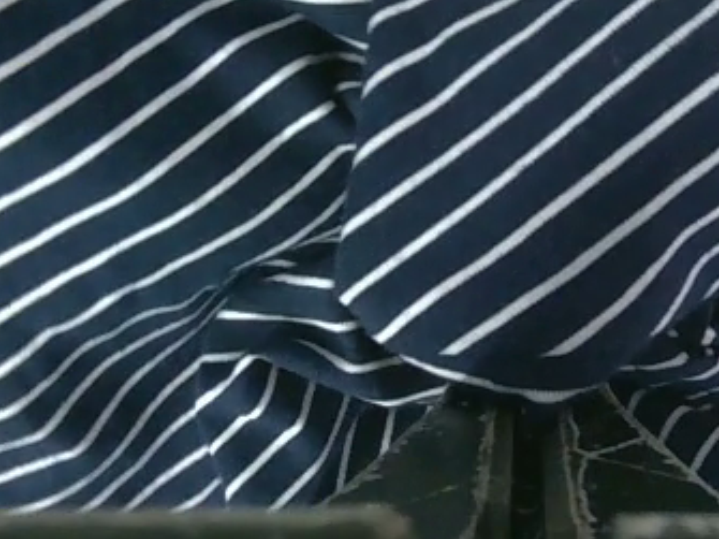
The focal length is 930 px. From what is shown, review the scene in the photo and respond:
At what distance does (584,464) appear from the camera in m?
0.09

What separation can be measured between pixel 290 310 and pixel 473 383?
0.03m

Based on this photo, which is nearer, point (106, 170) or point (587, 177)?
point (587, 177)

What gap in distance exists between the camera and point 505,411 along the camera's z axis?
0.345 feet

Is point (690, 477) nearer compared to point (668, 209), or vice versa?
point (690, 477)

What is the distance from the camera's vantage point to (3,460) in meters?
0.15

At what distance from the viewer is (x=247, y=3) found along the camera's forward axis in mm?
123

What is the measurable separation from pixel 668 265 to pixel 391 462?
41 millimetres

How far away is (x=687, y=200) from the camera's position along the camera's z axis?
0.10 meters

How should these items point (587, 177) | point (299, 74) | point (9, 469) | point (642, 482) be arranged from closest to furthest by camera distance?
point (642, 482) → point (587, 177) → point (299, 74) → point (9, 469)

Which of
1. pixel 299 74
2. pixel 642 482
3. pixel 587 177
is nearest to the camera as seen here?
pixel 642 482

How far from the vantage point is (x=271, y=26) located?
0.12 meters

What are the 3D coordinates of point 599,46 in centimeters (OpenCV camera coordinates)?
(2.8, -2.6, 10.3)

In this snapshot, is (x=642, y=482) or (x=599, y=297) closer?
(x=642, y=482)

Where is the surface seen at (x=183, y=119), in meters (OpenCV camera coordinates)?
(-0.022, -0.020, 0.127)

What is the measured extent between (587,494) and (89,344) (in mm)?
83

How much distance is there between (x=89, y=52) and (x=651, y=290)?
0.08 metres

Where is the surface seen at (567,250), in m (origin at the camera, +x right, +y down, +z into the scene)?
(0.024, -0.002, 0.105)

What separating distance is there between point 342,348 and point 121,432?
37 millimetres

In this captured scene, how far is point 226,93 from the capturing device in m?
0.13

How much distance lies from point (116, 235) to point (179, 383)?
0.03 metres

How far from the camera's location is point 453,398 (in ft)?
0.36

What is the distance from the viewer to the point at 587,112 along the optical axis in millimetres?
103
